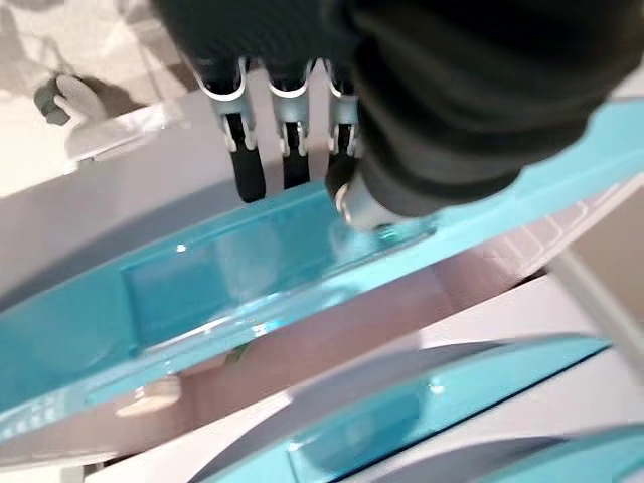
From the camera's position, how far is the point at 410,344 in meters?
0.26

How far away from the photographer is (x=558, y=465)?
8.40 inches

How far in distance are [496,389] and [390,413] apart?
8.1 cm

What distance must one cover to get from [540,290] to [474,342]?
86 mm

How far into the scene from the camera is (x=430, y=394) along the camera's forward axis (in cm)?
23.0

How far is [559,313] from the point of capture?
27.1 cm

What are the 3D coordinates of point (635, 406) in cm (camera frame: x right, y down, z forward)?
(23.6, 10.5, 23.2)

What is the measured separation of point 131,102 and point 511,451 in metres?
0.80

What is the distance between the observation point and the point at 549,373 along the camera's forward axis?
0.25 metres

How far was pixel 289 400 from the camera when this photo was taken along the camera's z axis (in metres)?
0.25

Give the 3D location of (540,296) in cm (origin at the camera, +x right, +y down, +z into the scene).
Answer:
(20.0, 2.8, 28.1)

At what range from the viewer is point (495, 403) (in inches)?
9.11

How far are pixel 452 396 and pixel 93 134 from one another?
594 millimetres

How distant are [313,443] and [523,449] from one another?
0.493ft

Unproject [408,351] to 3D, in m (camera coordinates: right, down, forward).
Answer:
(0.074, 0.070, 0.253)

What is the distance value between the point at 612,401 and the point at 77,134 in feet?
2.35

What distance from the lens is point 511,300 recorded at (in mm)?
281

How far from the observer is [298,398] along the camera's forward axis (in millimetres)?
247
